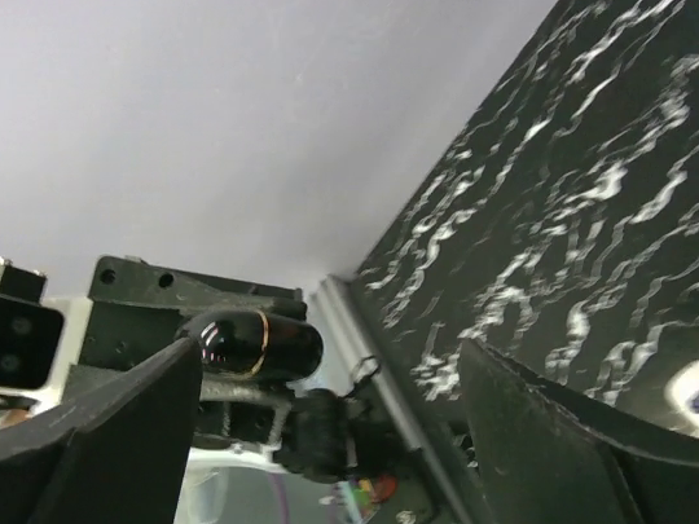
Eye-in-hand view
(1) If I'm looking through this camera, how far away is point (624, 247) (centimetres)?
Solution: Approximately 46.1 cm.
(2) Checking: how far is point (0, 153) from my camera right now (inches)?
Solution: Approximately 22.2 in.
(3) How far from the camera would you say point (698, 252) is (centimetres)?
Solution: Approximately 41.3 cm.
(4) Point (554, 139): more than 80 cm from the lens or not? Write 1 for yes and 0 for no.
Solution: 0
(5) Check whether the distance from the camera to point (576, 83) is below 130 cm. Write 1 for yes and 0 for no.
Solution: 1
